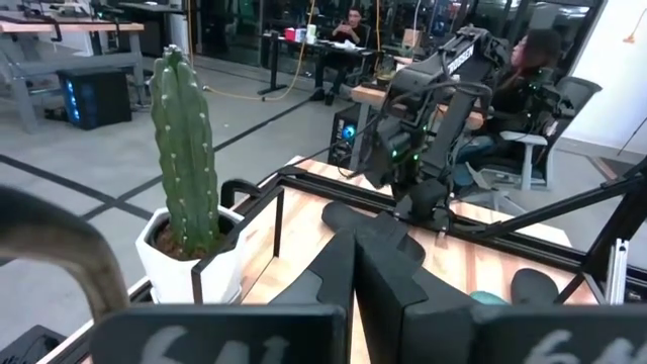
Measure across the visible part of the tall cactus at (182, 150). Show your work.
Actual size ~ 6.0 cm
Edges: (160, 154), (211, 146)
Apparent size = sqrt((211 - 160)**2 + (154 - 146)**2) = 52 px
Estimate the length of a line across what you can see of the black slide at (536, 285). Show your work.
Actual size ~ 8.1 cm
Edges: (510, 286), (555, 285)
Apparent size = sqrt((555 - 510)**2 + (286 - 285)**2) = 45 px
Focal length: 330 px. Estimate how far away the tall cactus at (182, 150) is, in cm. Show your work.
Distance from the camera = focal length * actual size / apparent size = 330 * 6.0 / 52 = 38.1 cm
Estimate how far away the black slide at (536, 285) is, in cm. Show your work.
Distance from the camera = focal length * actual size / apparent size = 330 * 8.1 / 45 = 59.4 cm
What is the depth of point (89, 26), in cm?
294.0
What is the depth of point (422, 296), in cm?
6.0
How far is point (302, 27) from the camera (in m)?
5.196
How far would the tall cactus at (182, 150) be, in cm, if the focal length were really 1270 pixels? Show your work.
Distance from the camera = focal length * actual size / apparent size = 1270 * 6.0 / 52 = 146.5 cm
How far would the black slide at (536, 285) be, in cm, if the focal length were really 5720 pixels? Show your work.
Distance from the camera = focal length * actual size / apparent size = 5720 * 8.1 / 45 = 1029.6 cm
